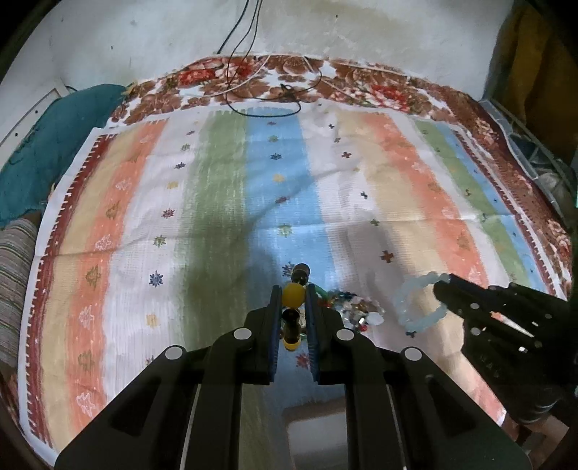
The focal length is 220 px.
camera-to-spot at <220, 187> distance - 353 millimeters
Distance (the spot at <304, 99>, the spot at <472, 201>) - 530 millimeters
the spot at <304, 99> or the spot at <472, 201> farther away - the spot at <304, 99>
farther from viewpoint the spot at <171, 82> vs the spot at <110, 322> - the spot at <171, 82>
the spot at <388, 84> distance from lens - 629 millimeters
